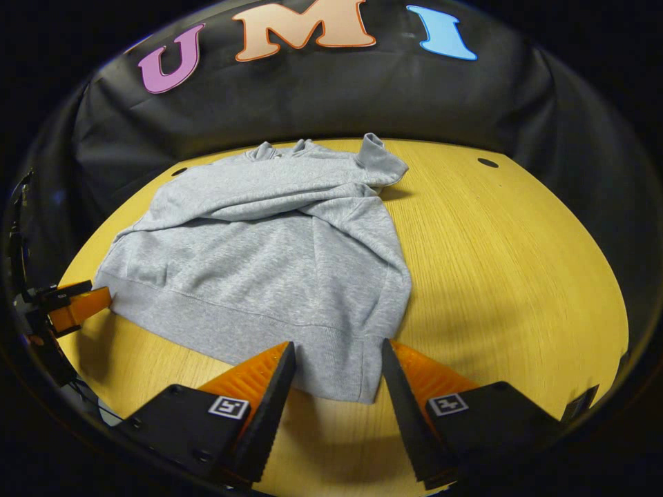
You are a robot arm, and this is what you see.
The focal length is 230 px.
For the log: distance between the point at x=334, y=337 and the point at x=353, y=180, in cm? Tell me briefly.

The point at x=334, y=337 and the point at x=353, y=180 sit about 19.6 centimeters from each other.

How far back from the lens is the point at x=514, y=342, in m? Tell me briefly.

In camera coordinates, the point at x=514, y=342 has a depth of 0.121 meters.

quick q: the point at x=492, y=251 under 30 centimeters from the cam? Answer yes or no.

Yes

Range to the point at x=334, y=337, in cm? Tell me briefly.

Measured from the camera, the point at x=334, y=337 is 14.3 centimeters away.

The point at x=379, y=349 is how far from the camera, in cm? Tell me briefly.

The point at x=379, y=349 sits 13.4 centimeters from the camera.

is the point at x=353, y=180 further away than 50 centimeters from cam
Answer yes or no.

No

